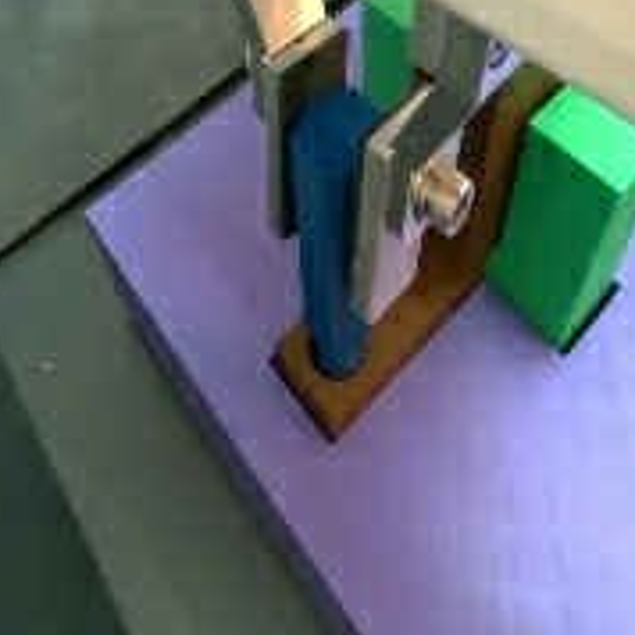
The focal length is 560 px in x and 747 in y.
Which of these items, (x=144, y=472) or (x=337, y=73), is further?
(x=144, y=472)

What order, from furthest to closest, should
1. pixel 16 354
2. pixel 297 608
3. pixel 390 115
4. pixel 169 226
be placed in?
pixel 16 354, pixel 169 226, pixel 297 608, pixel 390 115

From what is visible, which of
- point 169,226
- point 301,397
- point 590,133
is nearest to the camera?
point 590,133

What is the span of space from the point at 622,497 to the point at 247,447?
0.381ft

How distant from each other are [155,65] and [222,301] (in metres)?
0.170

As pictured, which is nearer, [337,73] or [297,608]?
[337,73]

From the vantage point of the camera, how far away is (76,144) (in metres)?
0.313

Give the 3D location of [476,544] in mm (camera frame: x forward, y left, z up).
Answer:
(164, -47, -50)

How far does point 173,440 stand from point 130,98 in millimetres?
163

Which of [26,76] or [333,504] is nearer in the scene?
[333,504]

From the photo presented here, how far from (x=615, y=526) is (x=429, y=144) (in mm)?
111

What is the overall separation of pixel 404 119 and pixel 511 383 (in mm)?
96

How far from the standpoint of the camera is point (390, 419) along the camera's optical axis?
7.25 inches

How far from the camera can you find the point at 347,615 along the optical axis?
0.158 m

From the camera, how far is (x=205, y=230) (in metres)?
0.227

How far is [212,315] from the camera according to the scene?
20.8 centimetres

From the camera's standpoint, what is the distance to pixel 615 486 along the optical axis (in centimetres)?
16.9

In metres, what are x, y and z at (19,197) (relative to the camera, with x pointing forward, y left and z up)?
(0.301, 0.162, 0.049)

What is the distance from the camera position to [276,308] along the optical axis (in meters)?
0.207

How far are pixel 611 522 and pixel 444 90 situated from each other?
11.5cm

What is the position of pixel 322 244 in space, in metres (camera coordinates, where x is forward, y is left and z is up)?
(0.141, -0.001, 0.014)

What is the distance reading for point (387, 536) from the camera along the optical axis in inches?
6.55

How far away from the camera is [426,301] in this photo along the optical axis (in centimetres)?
19.3
